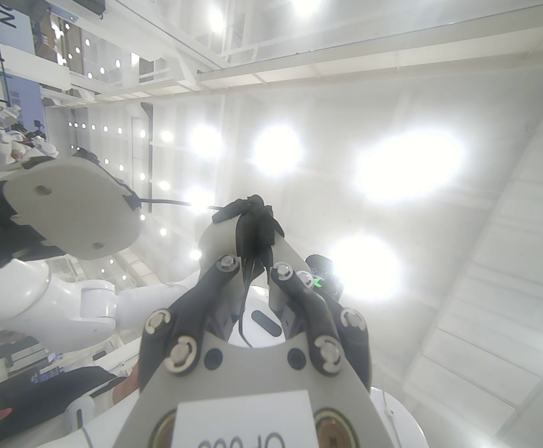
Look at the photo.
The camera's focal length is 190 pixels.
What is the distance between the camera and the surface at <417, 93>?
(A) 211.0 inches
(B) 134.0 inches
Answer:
(B)
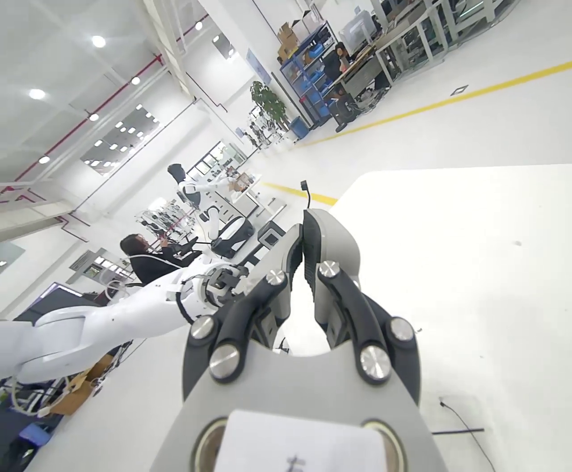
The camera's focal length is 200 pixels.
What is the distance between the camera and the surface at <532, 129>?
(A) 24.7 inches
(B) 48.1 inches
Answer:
(B)
